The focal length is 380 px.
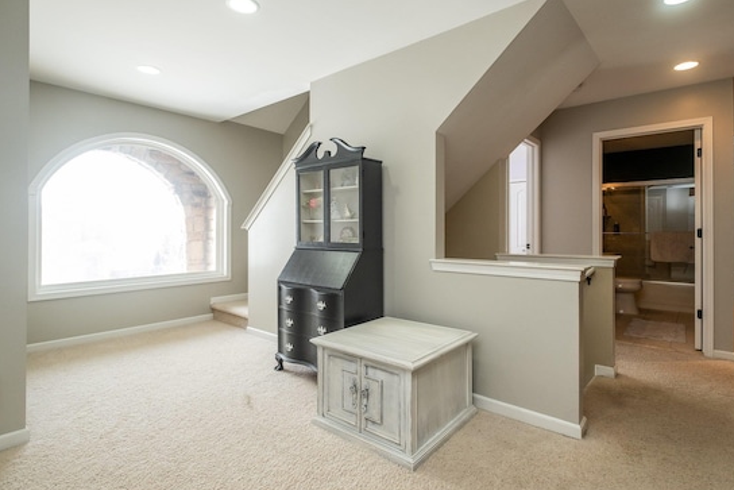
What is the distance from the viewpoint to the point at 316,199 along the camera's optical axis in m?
3.23

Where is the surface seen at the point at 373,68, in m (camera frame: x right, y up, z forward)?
(0.06, 1.45, 3.04)

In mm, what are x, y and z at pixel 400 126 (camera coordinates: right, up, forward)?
(259, 912, 2851)

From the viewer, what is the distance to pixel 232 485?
69.4 inches

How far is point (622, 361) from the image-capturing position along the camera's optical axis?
3174 mm

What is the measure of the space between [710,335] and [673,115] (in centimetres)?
206

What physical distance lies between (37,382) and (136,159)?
8.18 feet

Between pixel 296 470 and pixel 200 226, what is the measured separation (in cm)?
388

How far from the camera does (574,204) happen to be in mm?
4100

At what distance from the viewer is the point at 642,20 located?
7.81 feet

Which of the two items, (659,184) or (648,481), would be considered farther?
(659,184)

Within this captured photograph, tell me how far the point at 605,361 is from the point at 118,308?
15.4ft

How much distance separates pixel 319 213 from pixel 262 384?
4.54 ft

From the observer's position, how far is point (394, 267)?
2.91 meters

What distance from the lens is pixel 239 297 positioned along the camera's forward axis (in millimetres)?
5196

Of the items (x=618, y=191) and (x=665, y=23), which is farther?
(x=618, y=191)

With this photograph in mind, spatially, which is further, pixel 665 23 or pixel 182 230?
pixel 182 230

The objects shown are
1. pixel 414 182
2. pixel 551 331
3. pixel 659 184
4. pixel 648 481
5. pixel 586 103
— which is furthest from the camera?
pixel 659 184

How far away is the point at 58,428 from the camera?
2.31 meters

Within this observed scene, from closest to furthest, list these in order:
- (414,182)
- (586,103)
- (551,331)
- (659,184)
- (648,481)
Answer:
(648,481), (551,331), (414,182), (586,103), (659,184)

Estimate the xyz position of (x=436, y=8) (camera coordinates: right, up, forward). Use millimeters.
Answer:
(445, 1498, 2321)

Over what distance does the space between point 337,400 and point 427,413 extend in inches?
21.0

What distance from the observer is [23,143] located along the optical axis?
2.15 m
